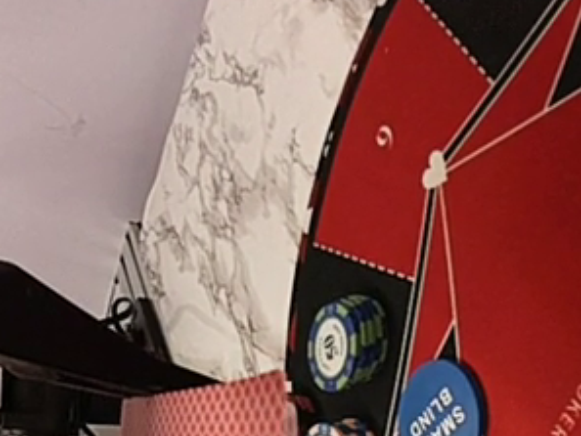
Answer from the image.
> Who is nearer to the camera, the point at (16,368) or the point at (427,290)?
The point at (16,368) sits closer.
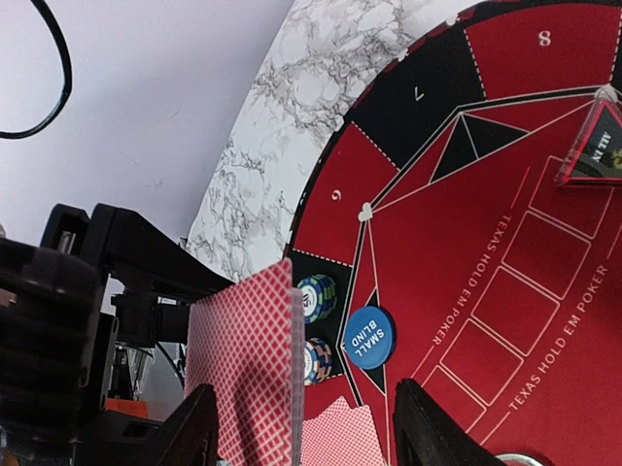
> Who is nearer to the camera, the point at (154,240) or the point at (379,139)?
The point at (154,240) sits closer.
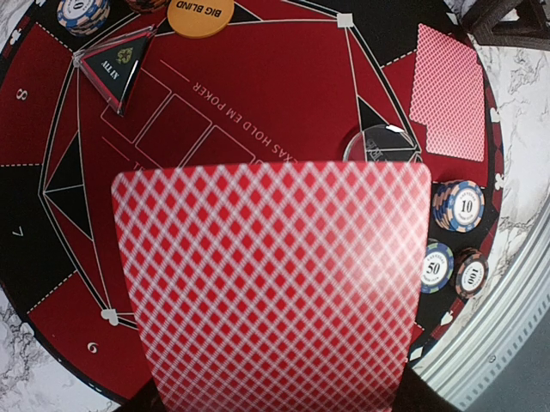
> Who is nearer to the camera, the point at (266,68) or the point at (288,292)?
The point at (288,292) sits closer.
